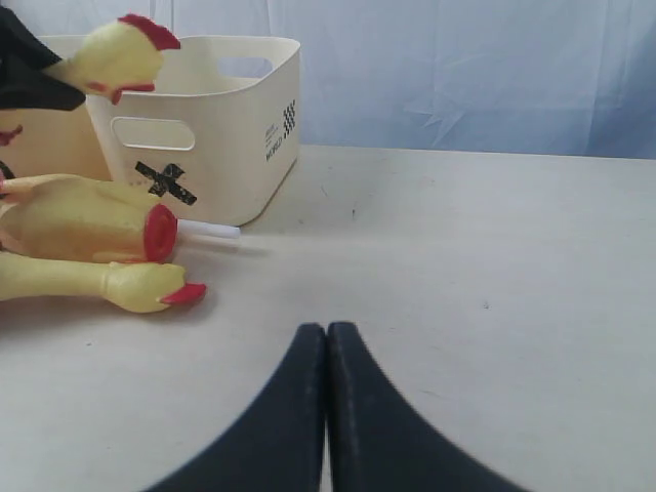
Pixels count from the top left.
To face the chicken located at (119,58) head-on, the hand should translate 14.5 centimeters to the left and 5.6 centimeters up.
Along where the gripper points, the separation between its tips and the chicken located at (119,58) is 28.4 centimeters.
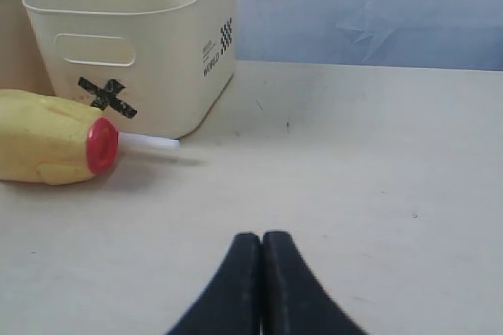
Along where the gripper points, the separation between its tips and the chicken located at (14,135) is 28.7 centimeters.
